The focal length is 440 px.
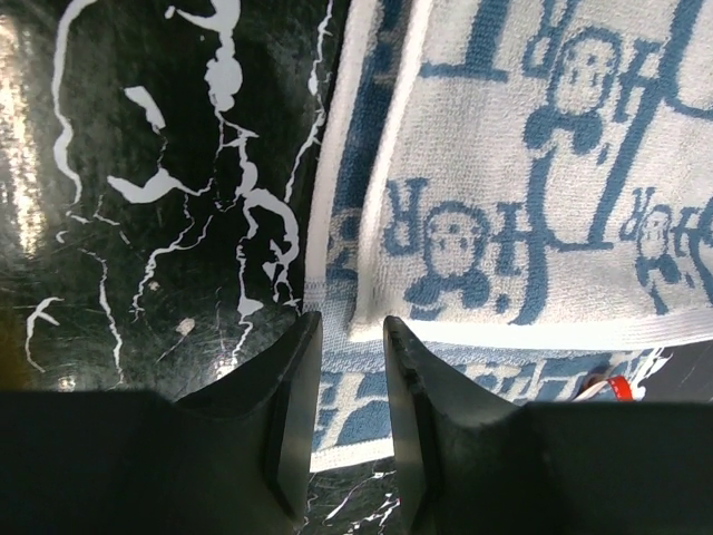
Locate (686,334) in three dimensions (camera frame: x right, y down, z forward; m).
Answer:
(0.147, 0.028, 0.192)

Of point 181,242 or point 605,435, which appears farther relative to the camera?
point 181,242

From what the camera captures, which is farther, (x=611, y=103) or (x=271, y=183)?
(x=611, y=103)

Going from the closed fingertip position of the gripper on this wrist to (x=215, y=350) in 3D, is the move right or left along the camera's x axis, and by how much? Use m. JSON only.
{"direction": "left", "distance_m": 0.047}

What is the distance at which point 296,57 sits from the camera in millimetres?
110

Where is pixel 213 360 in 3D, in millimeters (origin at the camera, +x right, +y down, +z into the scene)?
(-51, 31, 152)

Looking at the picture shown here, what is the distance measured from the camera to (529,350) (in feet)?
0.69

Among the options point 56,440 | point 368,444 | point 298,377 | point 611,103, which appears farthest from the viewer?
point 368,444

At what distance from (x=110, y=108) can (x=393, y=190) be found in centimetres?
7.8

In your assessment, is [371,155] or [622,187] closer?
[371,155]

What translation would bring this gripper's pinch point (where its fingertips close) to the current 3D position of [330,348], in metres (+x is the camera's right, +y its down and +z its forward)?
(-0.009, 0.010, 0.017)

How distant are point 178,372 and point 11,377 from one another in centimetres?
4.6

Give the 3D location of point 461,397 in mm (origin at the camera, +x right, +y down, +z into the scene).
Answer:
(19, 23, 79)

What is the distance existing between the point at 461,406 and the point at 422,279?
0.08m

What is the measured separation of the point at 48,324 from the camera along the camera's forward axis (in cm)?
12.3

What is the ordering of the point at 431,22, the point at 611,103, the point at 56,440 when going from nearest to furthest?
the point at 56,440 < the point at 431,22 < the point at 611,103

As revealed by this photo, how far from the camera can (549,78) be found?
0.445 feet

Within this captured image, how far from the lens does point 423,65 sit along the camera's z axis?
0.12m

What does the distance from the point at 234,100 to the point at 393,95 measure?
0.04m

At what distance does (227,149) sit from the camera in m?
0.12

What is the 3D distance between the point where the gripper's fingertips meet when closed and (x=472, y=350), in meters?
0.07

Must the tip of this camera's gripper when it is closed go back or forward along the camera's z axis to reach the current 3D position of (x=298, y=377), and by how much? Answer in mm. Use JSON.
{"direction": "back", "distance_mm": 58}

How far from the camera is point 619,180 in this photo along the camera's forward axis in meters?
0.16

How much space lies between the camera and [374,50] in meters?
0.12

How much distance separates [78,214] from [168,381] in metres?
0.07

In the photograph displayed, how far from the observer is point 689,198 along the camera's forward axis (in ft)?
0.60

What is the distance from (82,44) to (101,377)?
0.10 m
